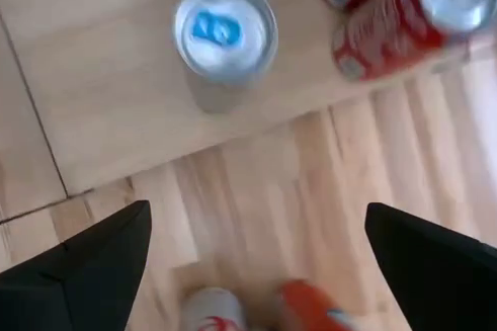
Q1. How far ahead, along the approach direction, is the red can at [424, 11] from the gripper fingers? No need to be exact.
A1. The red can at [424, 11]: 11 centimetres.

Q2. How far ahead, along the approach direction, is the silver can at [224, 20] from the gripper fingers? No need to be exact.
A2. The silver can at [224, 20]: 8 centimetres.

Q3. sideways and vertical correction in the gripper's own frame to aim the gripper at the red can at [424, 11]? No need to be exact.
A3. The alignment correction needed for the red can at [424, 11] in the gripper frame is 10 centimetres to the right and 7 centimetres up.

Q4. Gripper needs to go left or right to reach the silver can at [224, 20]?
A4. Left, no doubt.

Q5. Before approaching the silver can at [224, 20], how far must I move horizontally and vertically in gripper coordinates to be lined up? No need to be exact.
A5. It's 2 centimetres to the left and 6 centimetres up.

